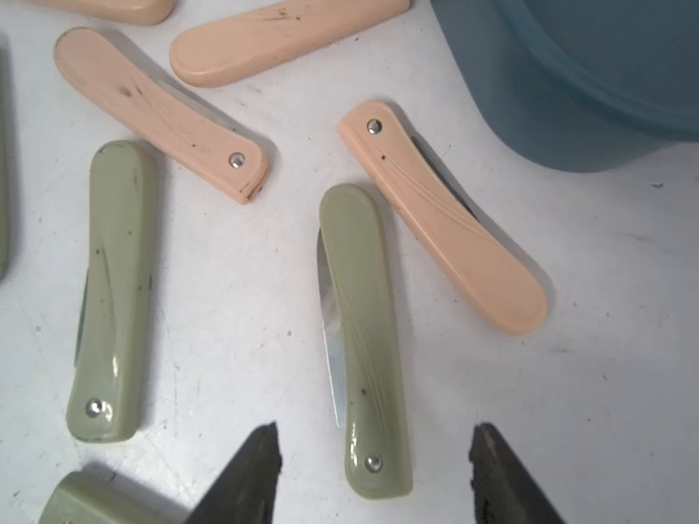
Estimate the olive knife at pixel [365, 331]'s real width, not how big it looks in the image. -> 2.5cm.
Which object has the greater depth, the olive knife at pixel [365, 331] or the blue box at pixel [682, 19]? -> The blue box.
